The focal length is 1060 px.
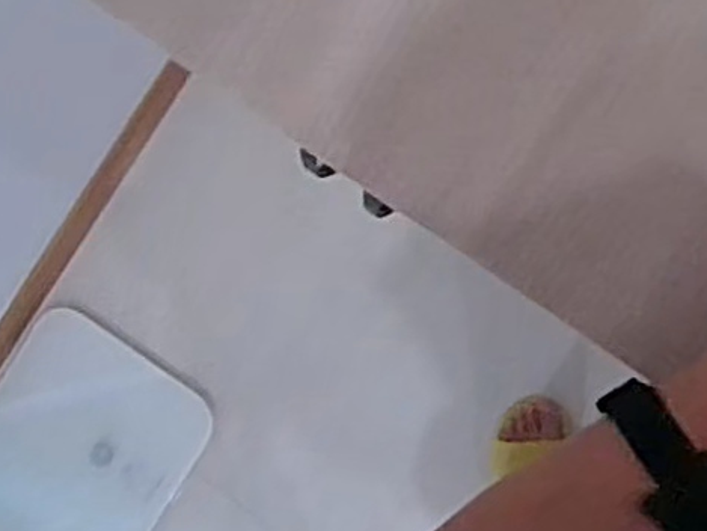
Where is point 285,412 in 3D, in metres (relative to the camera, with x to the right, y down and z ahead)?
(-0.098, 0.211, 1.523)

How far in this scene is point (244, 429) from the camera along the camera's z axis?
1532mm

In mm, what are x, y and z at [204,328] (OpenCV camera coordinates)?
(-216, 91, 1533)

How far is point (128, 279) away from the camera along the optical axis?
1529mm

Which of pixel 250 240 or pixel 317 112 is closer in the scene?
pixel 317 112

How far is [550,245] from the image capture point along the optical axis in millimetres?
543

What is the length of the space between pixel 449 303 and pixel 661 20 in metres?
0.955

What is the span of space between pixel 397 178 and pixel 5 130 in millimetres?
838

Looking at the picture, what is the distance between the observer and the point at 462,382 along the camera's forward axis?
148.1cm

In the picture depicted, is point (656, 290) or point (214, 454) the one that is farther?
point (214, 454)

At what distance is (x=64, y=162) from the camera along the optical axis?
1.419 m

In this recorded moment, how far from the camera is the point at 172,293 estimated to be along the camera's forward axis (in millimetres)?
1533

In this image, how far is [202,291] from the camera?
1.527 metres

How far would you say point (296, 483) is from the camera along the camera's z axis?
5.020ft

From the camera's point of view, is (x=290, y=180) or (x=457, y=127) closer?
(x=457, y=127)

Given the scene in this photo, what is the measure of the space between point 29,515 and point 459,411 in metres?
0.663

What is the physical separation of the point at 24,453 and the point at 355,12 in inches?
46.32

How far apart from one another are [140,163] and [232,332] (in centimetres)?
27.5

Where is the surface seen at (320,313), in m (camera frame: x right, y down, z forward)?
(-0.047, 0.067, 1.503)

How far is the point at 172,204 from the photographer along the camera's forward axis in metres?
1.504

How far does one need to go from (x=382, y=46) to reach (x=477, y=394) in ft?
3.232
